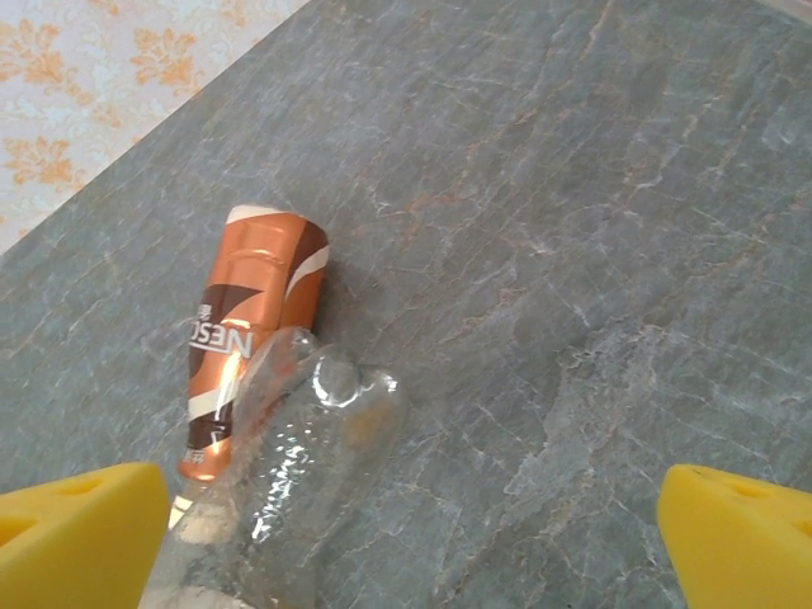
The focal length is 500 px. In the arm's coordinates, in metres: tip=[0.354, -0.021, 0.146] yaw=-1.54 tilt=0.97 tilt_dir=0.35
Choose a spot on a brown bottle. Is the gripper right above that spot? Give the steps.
Brown bottle: at (272, 256)
Going straight down, the gripper lands at: (546, 514)
Error right in the picture ≈ -0.106 m
Error up in the picture ≈ 0.115 m
Picture right, in the arm's axes = (cos(yaw), sin(yaw)) = (cos(-1.54), sin(-1.54)) = (0.031, -1.000)
Picture up, in the arm's axes = (-sin(yaw), cos(yaw)) = (1.000, 0.031)
Move = error right × picture right + error up × picture up = -0.106 × (0.031, -1.000) + 0.115 × (1.000, 0.031) = (0.112, 0.110) m
Goal = tip + move = (0.354, -0.021) + (0.112, 0.110) = (0.466, 0.089) m
Distance to move = √(0.112² + 0.110²) = 0.157 m
Lined up (within 0.02 m)? 0.157 ≥ 0.02, so no
